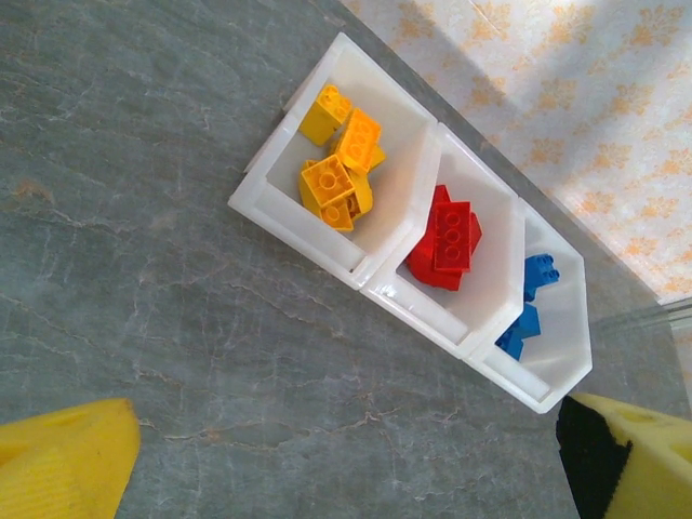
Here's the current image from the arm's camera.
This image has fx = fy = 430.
Q1. Straight-line distance, gripper fingertips to the containers near (325, 243)? Reply in plain English.
A1. The containers near (325, 243) is located 0.228 m from the end effector's fingertips.

